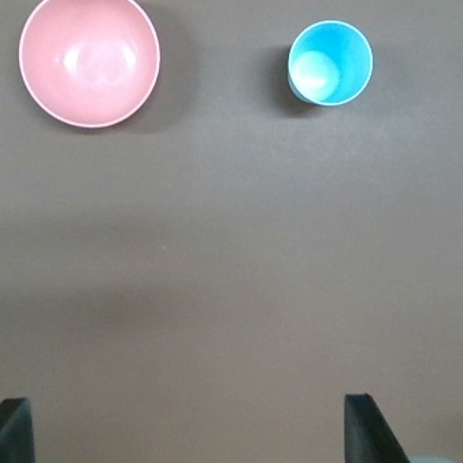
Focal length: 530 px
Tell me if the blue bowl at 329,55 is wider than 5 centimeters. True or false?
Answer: true
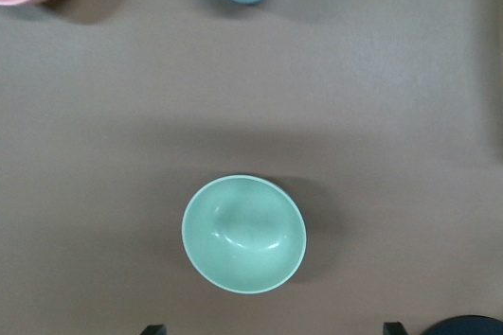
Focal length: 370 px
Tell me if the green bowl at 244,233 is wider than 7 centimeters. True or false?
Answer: true
